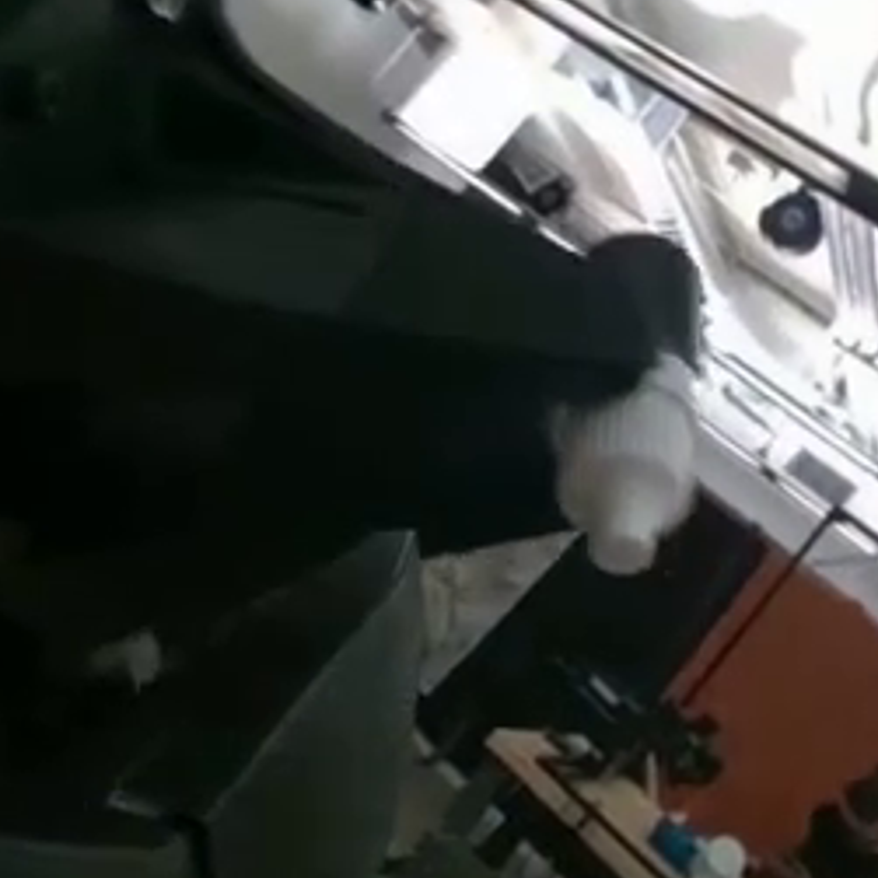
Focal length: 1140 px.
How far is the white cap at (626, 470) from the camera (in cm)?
13.1
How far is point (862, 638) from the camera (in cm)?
400.8
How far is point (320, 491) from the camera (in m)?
0.132
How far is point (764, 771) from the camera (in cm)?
354.9
